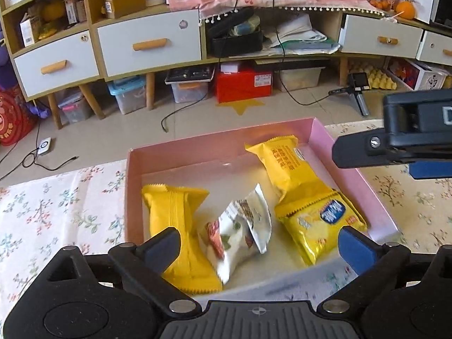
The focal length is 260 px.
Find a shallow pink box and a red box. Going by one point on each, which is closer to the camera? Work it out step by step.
Shallow pink box: pixel (369, 198), depth ≈ 27.1 cm
Red box: pixel (242, 82), depth ≈ 101.6 cm
Comparison: 27.1 < 101.6
Closer: shallow pink box
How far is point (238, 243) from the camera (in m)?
0.222
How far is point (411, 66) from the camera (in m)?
1.228
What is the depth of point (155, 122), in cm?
95.4
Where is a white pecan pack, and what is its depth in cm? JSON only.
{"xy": [245, 226], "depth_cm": 23.1}
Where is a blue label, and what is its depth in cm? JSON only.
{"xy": [333, 212], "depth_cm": 26.8}
